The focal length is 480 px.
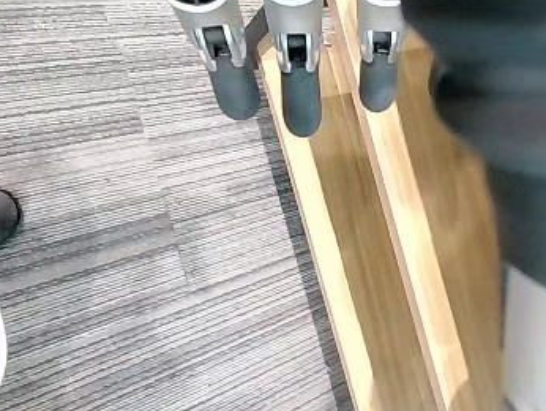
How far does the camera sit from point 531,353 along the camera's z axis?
67 millimetres

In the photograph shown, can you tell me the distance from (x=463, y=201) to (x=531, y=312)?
1.066 feet

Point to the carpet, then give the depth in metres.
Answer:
[56,108], 0.537 metres

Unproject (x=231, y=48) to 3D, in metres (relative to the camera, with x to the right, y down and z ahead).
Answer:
(-0.013, -0.048, 0.147)

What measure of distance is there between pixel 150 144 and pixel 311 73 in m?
0.449

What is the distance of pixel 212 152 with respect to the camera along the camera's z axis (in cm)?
59.8

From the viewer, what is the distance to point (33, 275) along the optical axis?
0.524 metres

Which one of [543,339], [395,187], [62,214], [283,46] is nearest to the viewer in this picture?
[543,339]

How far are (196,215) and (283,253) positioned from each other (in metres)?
0.123

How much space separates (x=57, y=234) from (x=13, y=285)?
0.061m

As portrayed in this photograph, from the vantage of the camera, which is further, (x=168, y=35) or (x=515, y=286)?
(x=168, y=35)

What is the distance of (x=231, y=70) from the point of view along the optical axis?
156mm

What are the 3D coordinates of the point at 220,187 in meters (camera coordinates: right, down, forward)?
(-0.064, -0.023, 0.599)

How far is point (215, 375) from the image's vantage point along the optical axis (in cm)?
58.9

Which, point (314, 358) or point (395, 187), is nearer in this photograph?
point (395, 187)

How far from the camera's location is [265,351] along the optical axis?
24.13 inches

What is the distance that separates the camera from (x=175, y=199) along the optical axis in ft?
1.899

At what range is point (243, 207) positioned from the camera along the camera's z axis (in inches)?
24.02
